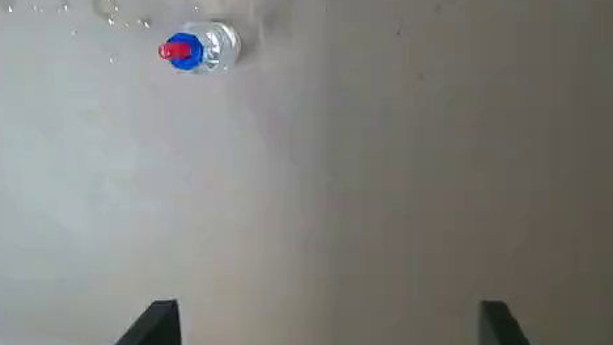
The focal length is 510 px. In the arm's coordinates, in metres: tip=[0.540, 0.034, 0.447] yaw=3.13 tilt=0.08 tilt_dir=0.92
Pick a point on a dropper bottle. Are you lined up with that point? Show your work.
Dropper bottle: pixel (199, 50)
Spot straight below the gripper: (373, 109)
Gap right in the image ≈ -0.163 m
Gap up in the image ≈ 0.071 m
Image right, in the arm's axes = (cos(yaw), sin(yaw)) = (cos(3.13), sin(3.13)) = (-1.000, 0.012)
Image up, in the arm's axes = (-sin(yaw), cos(yaw)) = (-0.012, -1.000)
Move = gap right * image right + gap up * image up = -0.163 * (-1.000, 0.012) + 0.071 * (-0.012, -1.000) = (0.162, -0.073) m
New position = tip + move = (0.540, 0.034) + (0.162, -0.073) = (0.702, -0.039) m
Distance to move = sqrt(0.162^2 + (-0.073)^2) = 0.178 m
Lined up (within 0.02 m)? 0.178 >= 0.02, so no
